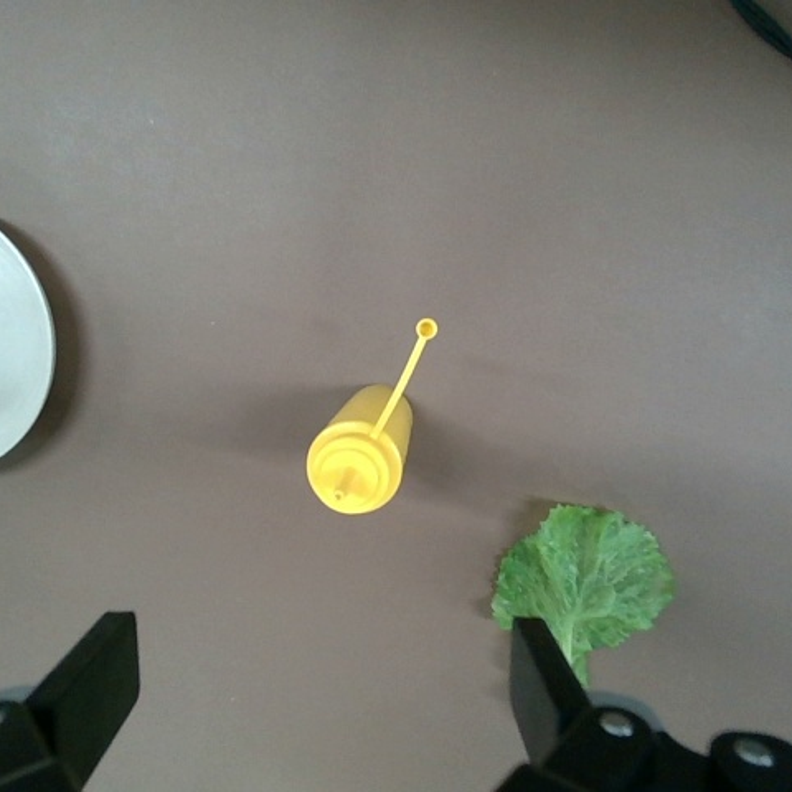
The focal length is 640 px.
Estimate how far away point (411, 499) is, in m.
0.459
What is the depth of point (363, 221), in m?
0.431
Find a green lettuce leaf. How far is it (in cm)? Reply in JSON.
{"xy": [593, 573], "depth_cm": 43.7}
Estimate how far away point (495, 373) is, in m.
0.439
